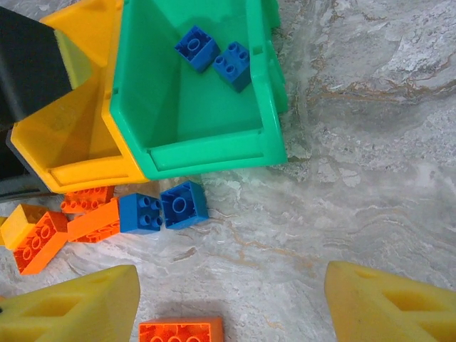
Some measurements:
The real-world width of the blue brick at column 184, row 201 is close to 3.7 cm.
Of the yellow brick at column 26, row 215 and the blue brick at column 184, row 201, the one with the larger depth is the yellow brick.
